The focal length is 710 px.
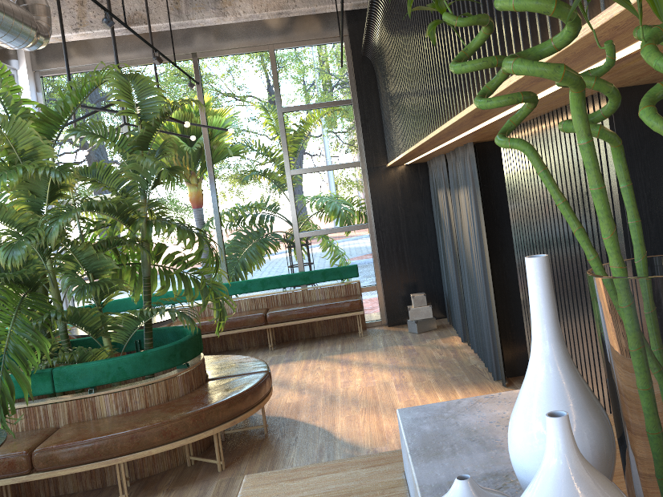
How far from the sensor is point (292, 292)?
9.19m

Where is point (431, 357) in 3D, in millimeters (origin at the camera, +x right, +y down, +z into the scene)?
(1009, 1097, 7183)

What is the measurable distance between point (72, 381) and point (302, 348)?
390cm

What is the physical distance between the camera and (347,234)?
9.31 metres

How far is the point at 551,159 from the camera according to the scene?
149 inches

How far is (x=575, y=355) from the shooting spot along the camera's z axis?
12.8 ft

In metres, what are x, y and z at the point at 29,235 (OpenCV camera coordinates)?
(-2.08, -0.10, 5.18)

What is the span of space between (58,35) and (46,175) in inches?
145

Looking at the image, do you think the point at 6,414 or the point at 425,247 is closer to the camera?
the point at 6,414

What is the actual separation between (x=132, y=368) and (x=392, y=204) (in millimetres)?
4674

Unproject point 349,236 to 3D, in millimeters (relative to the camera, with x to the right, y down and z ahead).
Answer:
(240, -165, 9307)

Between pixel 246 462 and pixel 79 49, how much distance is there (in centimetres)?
618

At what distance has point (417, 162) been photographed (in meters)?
8.73

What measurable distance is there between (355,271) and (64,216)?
4.64m

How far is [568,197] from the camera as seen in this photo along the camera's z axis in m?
3.60

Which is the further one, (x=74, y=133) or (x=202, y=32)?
(x=202, y=32)

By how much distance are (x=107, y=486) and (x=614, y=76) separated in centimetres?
425

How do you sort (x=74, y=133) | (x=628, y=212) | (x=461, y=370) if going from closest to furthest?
(x=628, y=212), (x=74, y=133), (x=461, y=370)

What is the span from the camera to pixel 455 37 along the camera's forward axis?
343cm

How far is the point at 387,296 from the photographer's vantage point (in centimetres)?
912

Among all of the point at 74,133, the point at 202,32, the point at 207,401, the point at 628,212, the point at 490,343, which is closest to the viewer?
the point at 628,212

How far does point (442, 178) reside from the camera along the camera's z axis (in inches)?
294

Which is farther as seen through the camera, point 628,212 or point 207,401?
point 207,401
